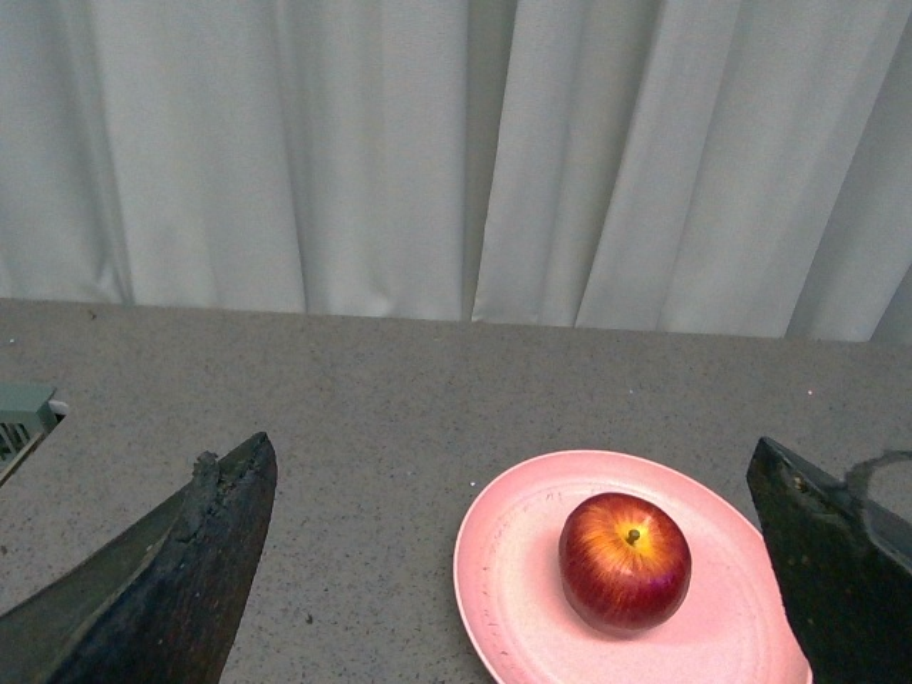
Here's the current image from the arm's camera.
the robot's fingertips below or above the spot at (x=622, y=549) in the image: above
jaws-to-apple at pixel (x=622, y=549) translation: 9.0 centimetres to the right / 20.5 centimetres down / 15.5 centimetres forward
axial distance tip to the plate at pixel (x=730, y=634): 14.5 centimetres
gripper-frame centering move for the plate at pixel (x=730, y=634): 16.9 centimetres to the right / 27.5 centimetres down
